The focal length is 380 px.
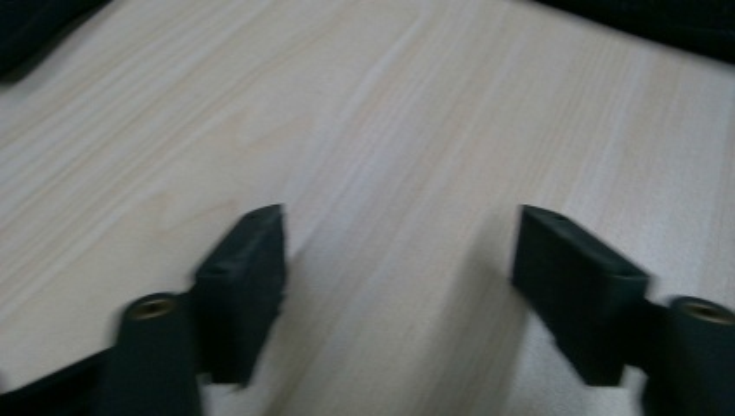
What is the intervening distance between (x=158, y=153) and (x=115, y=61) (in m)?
0.053

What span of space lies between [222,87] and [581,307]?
13.7 centimetres

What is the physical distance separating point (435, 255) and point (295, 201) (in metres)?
0.047

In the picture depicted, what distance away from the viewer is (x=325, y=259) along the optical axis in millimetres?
113

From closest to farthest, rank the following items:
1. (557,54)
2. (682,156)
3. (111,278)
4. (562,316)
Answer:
(562,316) → (111,278) → (682,156) → (557,54)

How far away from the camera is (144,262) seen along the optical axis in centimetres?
11.2

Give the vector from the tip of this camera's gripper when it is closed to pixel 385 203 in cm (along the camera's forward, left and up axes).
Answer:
(0.8, 0.4, 0.9)

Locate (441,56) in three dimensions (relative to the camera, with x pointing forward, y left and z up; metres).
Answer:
(0.152, -0.030, 0.062)

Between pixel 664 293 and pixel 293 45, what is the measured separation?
155 mm

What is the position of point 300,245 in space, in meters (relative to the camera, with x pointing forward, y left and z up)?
(0.115, 0.020, -0.011)

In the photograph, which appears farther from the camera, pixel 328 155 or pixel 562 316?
pixel 328 155

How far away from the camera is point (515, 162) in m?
0.129

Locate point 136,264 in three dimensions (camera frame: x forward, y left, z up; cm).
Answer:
(11.2, 6.9, -1.7)

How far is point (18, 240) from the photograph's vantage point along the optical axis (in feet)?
0.375

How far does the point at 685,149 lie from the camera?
0.131 m

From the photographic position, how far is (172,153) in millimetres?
129

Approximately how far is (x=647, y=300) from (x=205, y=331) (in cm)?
7.6

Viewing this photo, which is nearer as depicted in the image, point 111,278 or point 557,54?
point 111,278

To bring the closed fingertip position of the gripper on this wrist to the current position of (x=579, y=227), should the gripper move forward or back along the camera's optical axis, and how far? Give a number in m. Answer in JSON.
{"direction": "back", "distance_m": 0.033}

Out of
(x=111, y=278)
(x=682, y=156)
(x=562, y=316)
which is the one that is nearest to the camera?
(x=562, y=316)

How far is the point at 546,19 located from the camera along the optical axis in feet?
0.534

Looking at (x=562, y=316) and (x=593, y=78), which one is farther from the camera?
(x=593, y=78)

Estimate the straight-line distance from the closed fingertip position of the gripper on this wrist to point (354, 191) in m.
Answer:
0.021

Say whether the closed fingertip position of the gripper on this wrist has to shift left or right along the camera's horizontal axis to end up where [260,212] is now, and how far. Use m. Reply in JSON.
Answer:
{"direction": "left", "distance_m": 0.035}

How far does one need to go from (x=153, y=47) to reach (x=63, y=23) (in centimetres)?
3.8

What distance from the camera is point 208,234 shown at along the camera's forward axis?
4.57 inches

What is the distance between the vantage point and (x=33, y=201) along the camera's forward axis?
0.394 feet
